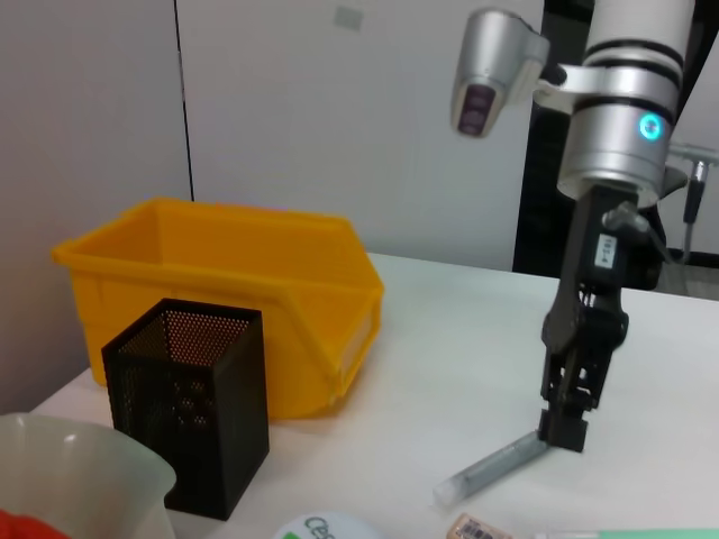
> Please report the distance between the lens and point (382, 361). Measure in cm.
59.0
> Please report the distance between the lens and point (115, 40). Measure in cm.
66.6
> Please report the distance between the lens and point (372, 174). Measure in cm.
80.6
